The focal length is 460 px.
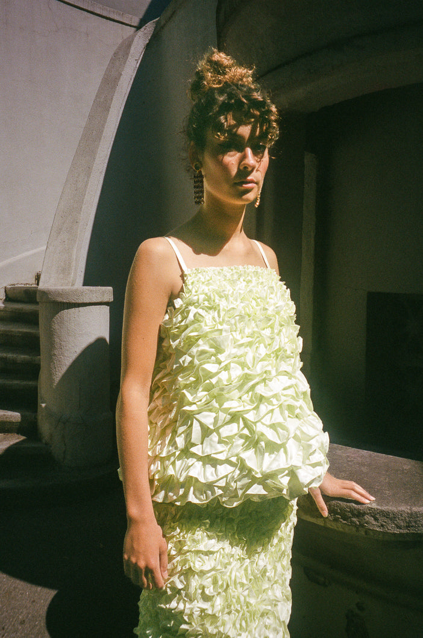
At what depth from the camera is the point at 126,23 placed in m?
6.99

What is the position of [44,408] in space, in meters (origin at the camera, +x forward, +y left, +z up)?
(4.00, 1.46, -0.79)

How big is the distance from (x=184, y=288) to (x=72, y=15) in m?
7.10

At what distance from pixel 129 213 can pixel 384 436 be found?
13.6 feet

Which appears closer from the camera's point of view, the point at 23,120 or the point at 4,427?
the point at 4,427

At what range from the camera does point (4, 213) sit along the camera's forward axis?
638cm

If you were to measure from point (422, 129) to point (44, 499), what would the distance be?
3775 millimetres

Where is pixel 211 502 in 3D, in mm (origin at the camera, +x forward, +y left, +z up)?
(1231, -1, -496)

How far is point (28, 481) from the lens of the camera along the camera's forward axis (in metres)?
3.64

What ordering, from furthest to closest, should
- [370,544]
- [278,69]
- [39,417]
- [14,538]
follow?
[39,417]
[14,538]
[278,69]
[370,544]

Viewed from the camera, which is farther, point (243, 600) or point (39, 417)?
point (39, 417)

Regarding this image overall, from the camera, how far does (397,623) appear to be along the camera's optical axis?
7.06 feet

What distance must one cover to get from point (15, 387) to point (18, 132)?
388 cm

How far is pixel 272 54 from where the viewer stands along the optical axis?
2730 mm

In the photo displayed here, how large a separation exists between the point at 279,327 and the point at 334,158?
88.4 inches

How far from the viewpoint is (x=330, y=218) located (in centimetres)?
328

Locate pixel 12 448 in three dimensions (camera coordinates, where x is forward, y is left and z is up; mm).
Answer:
(3898, 1703, -1110)

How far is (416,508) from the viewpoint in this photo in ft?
5.90

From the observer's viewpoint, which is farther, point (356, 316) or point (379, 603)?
point (356, 316)

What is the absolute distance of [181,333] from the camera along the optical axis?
1288 millimetres

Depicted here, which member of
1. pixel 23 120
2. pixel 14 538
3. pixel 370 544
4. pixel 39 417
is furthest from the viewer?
pixel 23 120

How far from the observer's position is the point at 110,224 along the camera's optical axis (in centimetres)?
552

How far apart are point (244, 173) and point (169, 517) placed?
3.35 ft
